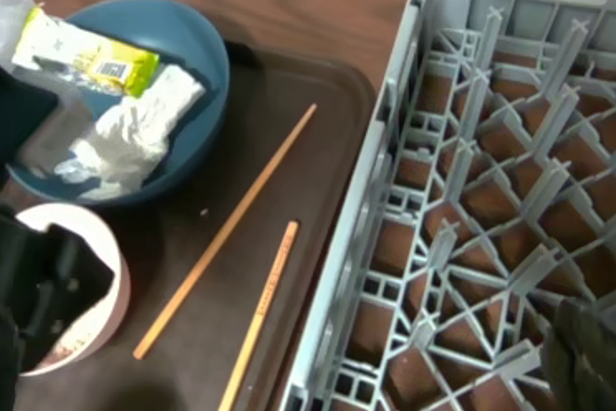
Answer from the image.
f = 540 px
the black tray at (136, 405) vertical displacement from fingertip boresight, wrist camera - Down by 9 inches.
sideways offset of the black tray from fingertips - Left by 4 inches.
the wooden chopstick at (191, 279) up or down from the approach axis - Down.
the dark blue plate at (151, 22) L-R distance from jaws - Left by 4 inches.
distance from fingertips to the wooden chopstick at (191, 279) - 13 inches.
